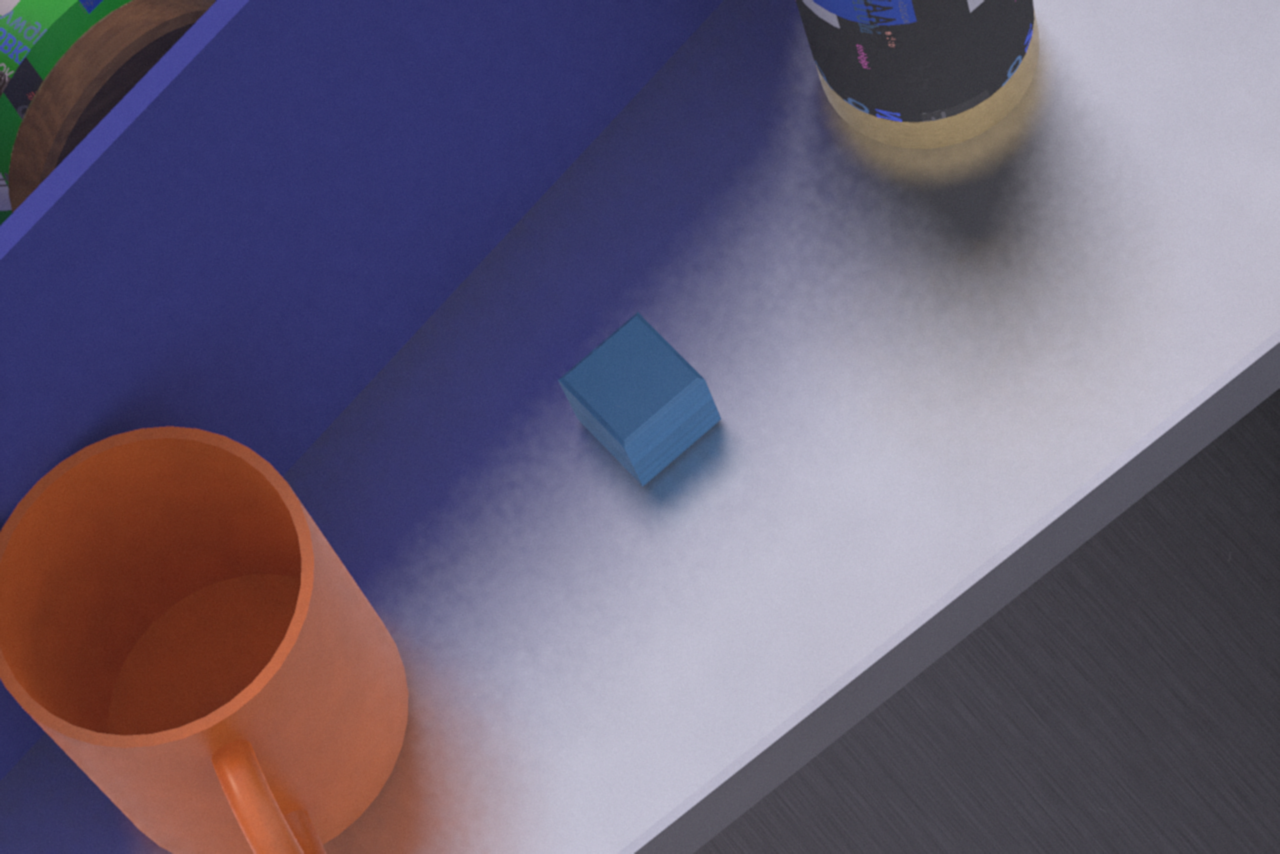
What's the 3D distance the cube near (640, 399) to the point at (170, 402)? Roughly is fine.
Answer: My estimate is 5in.
Distance of the cube near (640, 399) from the lens? Roughly is fine.
Answer: Estimated at 40in.
The point at (13, 414) — depth? Roughly is fine.
Answer: The camera is 37in from the point at (13, 414).
what's the real distance the point at (379, 803) to the point at (98, 257)
Roughly is fine.
Answer: They're about 7in apart.
Any idea how far the point at (15, 114) is from the point at (53, 795)? Roughly is fine.
Answer: Somewhere around 7in.
